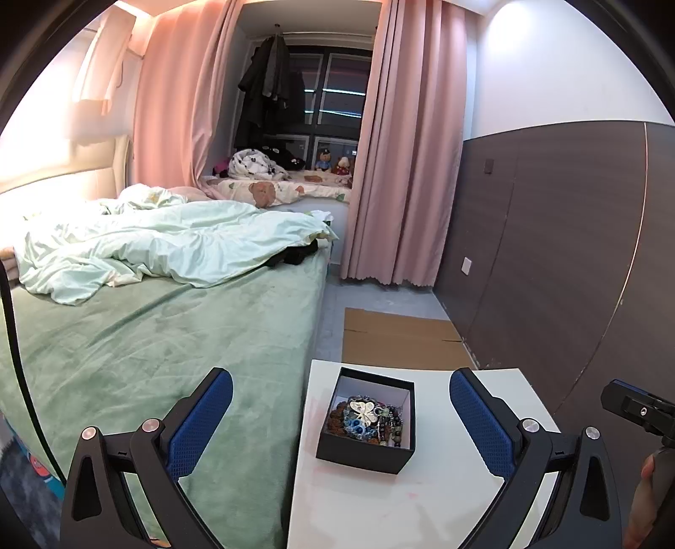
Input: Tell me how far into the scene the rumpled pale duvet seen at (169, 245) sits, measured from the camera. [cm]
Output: Roughly 63.2 centimeters.
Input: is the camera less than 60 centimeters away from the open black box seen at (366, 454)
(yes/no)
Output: Yes.
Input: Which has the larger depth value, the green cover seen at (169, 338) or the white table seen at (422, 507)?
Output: The green cover.
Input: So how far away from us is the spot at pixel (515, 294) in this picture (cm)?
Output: Roughly 93.3 centimeters.
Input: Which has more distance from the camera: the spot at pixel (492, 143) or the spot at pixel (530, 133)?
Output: The spot at pixel (492, 143).
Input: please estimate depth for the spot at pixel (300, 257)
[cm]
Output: Roughly 85.2 centimeters.
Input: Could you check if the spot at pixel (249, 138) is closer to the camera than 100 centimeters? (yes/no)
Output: No.
